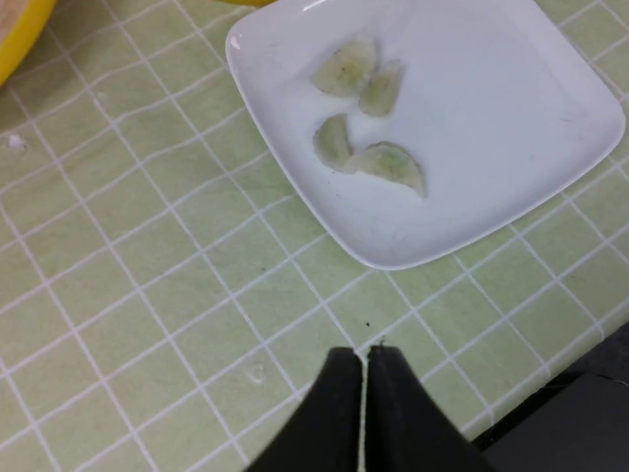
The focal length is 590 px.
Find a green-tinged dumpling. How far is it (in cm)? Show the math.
Location: (340, 77)
Edge pixels: (326, 93), (375, 45)
Size in the image = sqrt((375 - 326)^2 + (93 - 45)^2) = 69 px
Actual size ≈ 5.4 cm
Distance from the camera = focal length * actual size / size in the image = 590 * 5.4 / 69 = 46.2 cm
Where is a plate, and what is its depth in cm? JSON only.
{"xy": [506, 120], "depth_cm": 44.7}
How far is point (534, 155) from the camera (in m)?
0.438
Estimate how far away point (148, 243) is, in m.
0.410
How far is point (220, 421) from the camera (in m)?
0.375
